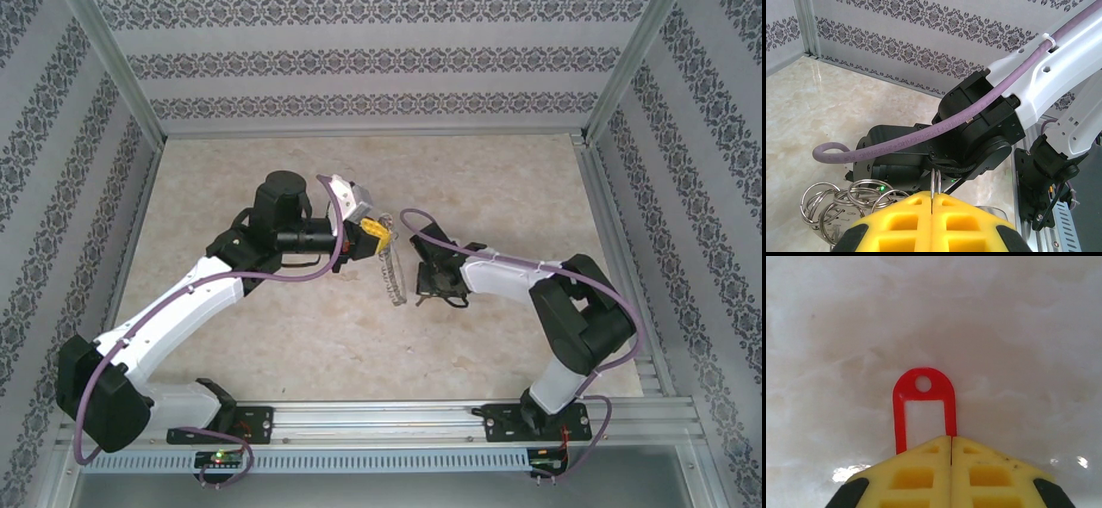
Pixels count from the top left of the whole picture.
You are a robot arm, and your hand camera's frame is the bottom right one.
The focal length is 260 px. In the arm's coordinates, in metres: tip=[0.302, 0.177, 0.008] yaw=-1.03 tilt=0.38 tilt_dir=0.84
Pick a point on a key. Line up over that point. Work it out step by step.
Key: at (924, 409)
Going straight down, the gripper lands at: (953, 447)
Error right in the image ≈ -0.010 m
Error up in the image ≈ 0.014 m
Image right, in the arm's axes = (cos(yaw), sin(yaw)) = (cos(-1.03), sin(-1.03)) = (0.515, -0.857)
Image up, in the arm's axes = (-sin(yaw), cos(yaw)) = (0.857, 0.515)
Move = error right * image right + error up * image up = -0.010 * (0.515, -0.857) + 0.014 * (0.857, 0.515) = (0.007, 0.016) m
Goal = tip + move = (0.302, 0.177) + (0.007, 0.016) = (0.309, 0.193) m
Length of the move = sqrt(0.007^2 + 0.016^2) = 0.017 m
Already lined up (within 0.02 m)? 0.017 < 0.02, so yes
